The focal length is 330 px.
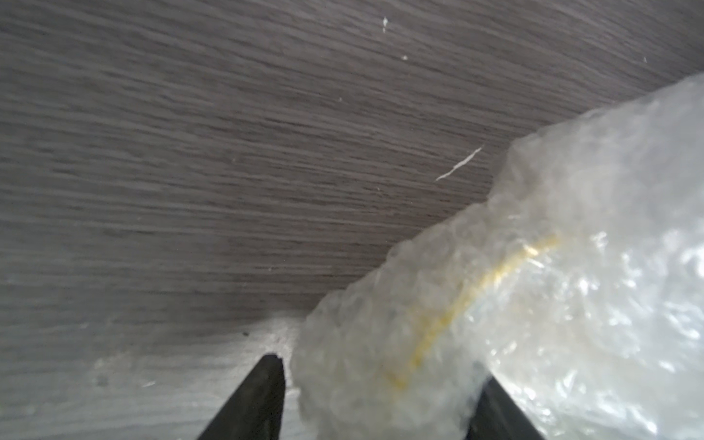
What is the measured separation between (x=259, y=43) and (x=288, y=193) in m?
0.043

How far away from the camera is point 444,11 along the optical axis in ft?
0.351

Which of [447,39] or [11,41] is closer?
[11,41]

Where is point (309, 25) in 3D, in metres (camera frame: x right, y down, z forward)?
(-0.013, -0.056, 0.095)

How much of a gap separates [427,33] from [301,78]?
0.152ft

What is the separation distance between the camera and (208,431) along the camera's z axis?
71 mm

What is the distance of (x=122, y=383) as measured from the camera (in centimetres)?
10.2

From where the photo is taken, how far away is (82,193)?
8.8 centimetres

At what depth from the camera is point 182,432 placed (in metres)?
0.111

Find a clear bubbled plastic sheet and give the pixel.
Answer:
(644, 262)

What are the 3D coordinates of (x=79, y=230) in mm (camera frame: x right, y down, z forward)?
(-73, 2, 89)

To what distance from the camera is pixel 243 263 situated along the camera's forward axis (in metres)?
0.105

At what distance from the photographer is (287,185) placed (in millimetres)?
104

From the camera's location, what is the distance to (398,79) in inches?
4.23

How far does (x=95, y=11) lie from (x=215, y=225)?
0.195ft

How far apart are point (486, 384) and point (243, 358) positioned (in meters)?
0.075

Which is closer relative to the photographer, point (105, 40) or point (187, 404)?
point (105, 40)

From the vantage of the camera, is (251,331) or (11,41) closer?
(11,41)
